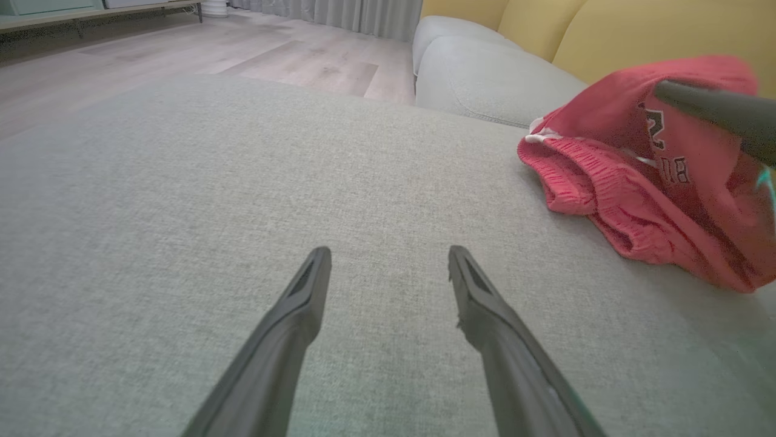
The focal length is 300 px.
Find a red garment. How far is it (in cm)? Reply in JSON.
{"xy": [636, 182], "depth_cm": 19.4}
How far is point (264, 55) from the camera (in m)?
1.84
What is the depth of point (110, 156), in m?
0.21
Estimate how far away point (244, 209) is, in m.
0.18
